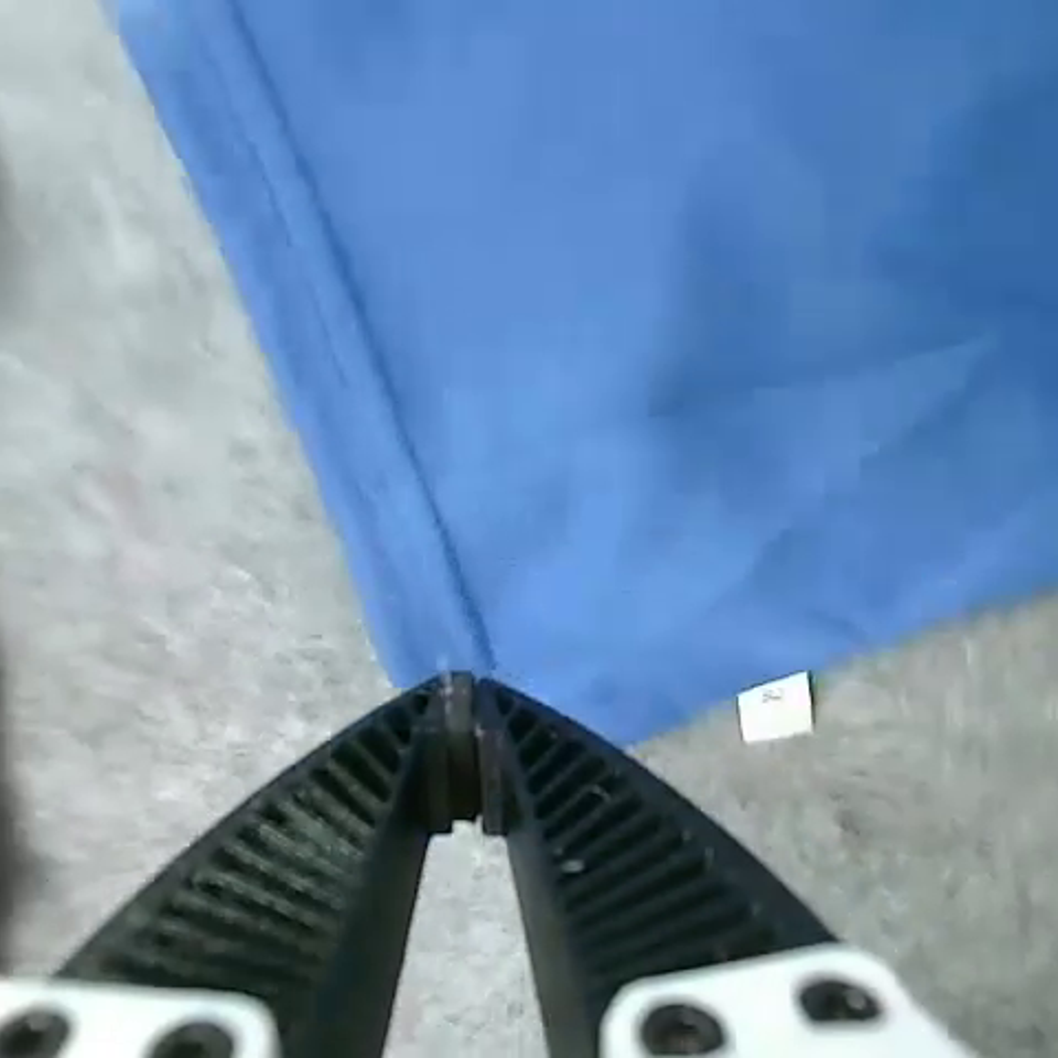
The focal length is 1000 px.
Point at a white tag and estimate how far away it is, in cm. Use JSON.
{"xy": [779, 706], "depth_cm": 19.3}
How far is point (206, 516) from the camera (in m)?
0.20
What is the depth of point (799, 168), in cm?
17.0
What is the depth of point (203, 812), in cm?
20.9
